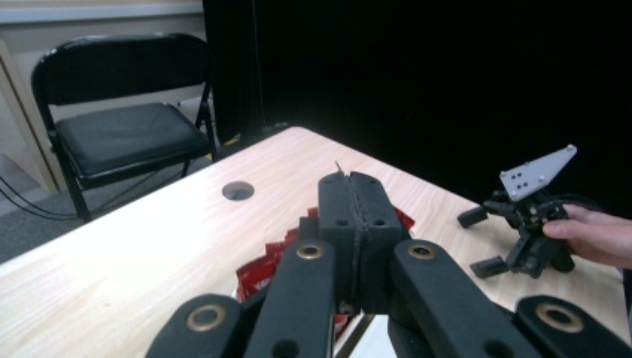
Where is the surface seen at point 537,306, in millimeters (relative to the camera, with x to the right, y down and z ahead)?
(39, 23, 57)

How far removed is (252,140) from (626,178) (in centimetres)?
147.9

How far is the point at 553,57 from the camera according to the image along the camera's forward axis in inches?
33.79

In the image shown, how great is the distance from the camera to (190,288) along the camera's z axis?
1.176ft

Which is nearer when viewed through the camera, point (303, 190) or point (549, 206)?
point (549, 206)

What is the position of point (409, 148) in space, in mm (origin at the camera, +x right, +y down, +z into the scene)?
(358, -119, 1248)

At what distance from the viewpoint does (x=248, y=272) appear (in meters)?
0.198

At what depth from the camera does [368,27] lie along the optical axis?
1150 mm

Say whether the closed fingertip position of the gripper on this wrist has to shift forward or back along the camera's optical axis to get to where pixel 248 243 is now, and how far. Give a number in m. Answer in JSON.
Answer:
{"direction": "forward", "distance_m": 0.309}

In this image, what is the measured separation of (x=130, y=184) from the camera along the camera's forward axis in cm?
146.2

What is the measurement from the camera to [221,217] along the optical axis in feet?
1.497

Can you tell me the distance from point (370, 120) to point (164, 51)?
30.55 inches

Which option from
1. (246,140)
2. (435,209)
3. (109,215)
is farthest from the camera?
(246,140)

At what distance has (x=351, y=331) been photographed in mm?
195

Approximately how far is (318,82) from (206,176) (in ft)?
3.202

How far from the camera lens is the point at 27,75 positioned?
1.133 m

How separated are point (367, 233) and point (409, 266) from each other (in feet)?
0.048

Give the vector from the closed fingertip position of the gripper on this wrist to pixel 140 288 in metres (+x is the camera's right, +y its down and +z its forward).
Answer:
(-0.201, 0.112, 0.237)

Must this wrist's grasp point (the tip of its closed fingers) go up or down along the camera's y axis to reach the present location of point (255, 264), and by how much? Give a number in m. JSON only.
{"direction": "down", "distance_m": 0.046}

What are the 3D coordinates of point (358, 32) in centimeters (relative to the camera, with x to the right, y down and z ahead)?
(15.4, -53.9, 118.1)

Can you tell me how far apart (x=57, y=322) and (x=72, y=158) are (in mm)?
779

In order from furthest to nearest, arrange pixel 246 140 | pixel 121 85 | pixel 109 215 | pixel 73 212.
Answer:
pixel 246 140 → pixel 73 212 → pixel 121 85 → pixel 109 215

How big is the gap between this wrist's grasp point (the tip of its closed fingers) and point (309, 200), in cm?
39.8

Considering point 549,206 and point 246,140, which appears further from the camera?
point 246,140

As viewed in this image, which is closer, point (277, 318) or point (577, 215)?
point (277, 318)

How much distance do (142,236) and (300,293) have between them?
0.418 m

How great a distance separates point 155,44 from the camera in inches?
31.76
